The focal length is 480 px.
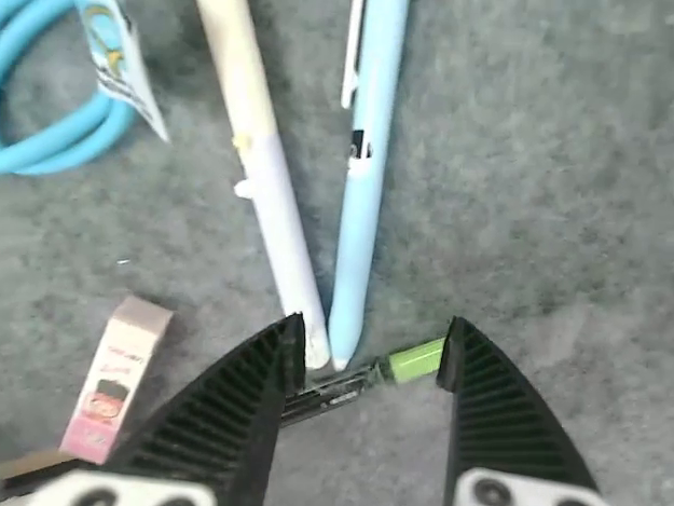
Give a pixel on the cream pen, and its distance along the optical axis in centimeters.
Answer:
(261, 179), 14.5 centimeters

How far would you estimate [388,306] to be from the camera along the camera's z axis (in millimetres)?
168

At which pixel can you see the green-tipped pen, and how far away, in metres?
(414, 361), 0.169 metres

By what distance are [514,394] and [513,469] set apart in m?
0.02

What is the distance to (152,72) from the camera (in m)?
0.14

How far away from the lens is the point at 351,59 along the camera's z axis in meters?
0.14

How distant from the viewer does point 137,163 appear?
14.9 centimetres

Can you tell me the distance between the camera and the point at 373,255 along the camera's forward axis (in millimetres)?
161

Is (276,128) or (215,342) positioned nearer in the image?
(276,128)

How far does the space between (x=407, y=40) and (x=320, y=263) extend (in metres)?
0.07

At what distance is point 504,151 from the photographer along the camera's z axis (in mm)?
150

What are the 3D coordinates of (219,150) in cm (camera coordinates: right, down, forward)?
(-3.6, -3.1, 14.8)

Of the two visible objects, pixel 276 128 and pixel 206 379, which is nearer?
pixel 206 379

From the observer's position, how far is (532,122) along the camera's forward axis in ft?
0.48

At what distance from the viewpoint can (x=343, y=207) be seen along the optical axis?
0.499 feet

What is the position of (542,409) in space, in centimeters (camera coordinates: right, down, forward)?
(4.0, 3.1, 9.5)

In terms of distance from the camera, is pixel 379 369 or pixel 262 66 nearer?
pixel 262 66

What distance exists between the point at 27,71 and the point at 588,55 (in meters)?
0.16

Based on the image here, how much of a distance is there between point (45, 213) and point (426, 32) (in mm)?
128

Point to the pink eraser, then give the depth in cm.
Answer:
(109, 375), 15.7 cm
